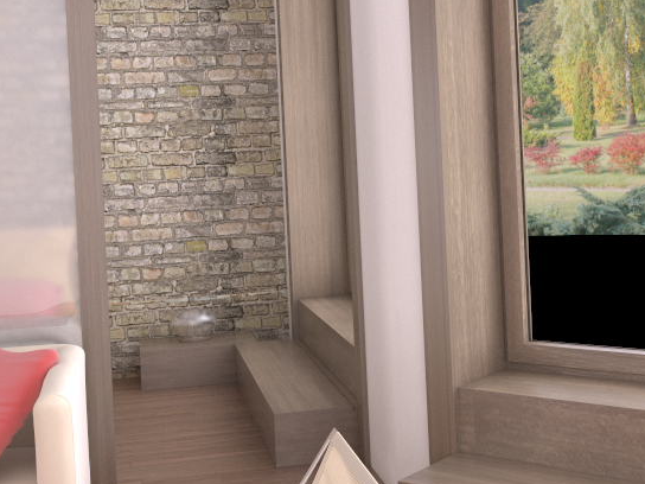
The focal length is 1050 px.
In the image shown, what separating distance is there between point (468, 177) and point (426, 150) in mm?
225

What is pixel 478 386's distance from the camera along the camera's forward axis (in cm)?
398

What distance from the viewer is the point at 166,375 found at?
6.42 metres

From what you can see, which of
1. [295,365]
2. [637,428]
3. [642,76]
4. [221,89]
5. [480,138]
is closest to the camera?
[637,428]

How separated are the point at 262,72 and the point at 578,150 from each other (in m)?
3.26

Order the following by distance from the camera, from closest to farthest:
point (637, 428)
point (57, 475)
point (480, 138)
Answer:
point (57, 475) < point (637, 428) < point (480, 138)

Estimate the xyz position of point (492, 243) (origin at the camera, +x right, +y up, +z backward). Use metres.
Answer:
(0.68, -0.01, -4.16)

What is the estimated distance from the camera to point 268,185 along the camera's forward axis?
6883 mm

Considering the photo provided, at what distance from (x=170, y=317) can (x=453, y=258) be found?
3272 millimetres

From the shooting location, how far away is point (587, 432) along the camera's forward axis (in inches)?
144

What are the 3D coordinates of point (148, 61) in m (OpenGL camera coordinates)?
(-1.11, 1.16, -6.69)

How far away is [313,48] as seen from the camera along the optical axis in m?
6.43

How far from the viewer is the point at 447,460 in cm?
389

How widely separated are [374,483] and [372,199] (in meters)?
2.37

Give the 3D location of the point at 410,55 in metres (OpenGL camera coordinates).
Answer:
(0.34, 0.71, -3.95)

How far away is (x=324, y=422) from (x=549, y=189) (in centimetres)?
151

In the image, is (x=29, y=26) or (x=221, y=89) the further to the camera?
(x=221, y=89)

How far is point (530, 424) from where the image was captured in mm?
3790

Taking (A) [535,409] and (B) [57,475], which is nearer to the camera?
(B) [57,475]

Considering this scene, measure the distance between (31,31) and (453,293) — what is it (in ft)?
6.02

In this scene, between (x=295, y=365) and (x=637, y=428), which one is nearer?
(x=637, y=428)

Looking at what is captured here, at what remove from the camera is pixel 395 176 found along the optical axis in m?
4.06

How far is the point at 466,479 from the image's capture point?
3.66 metres
